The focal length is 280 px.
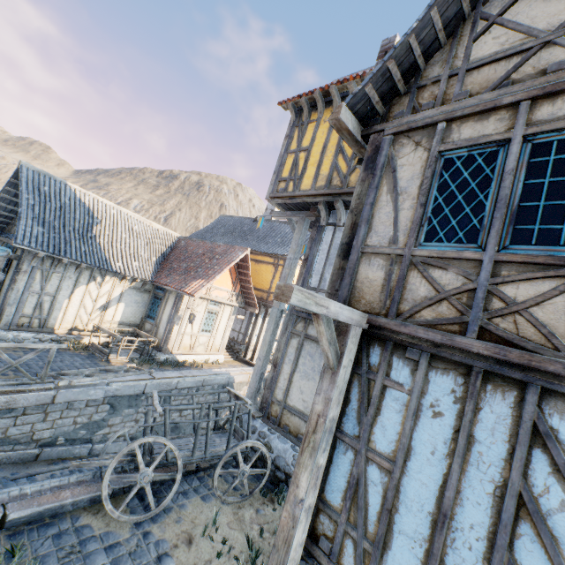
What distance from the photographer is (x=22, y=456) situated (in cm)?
732

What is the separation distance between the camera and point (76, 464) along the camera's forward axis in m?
4.96

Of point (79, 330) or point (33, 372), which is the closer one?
point (33, 372)

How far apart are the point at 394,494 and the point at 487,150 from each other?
13.5 ft

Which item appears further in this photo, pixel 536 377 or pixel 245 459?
pixel 245 459

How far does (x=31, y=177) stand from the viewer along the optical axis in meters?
11.0

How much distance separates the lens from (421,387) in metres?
3.29

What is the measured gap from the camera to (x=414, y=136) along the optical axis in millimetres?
4055

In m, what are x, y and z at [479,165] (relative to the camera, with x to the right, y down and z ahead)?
(2.33, -1.38, 3.34)

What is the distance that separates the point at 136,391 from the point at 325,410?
8662 millimetres

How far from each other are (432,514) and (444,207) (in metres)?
3.40

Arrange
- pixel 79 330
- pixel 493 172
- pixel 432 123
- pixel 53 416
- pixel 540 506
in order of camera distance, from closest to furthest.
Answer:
pixel 540 506, pixel 493 172, pixel 432 123, pixel 53 416, pixel 79 330

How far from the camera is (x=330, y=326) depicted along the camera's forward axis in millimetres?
3309

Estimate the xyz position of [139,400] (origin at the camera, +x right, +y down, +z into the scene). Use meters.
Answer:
(-5.09, 4.18, 10.02)

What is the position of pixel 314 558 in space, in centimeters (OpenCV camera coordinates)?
(40, 346, 354)

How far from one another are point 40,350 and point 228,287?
876cm

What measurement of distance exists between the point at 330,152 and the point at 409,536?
7.58 meters

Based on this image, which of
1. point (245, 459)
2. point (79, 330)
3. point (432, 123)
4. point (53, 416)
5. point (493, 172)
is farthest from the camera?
point (79, 330)

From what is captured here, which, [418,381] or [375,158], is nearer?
[418,381]

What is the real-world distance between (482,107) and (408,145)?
90cm

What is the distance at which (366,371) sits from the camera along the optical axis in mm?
3768

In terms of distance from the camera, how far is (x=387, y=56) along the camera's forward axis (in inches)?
160

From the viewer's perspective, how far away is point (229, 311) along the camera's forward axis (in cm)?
1611
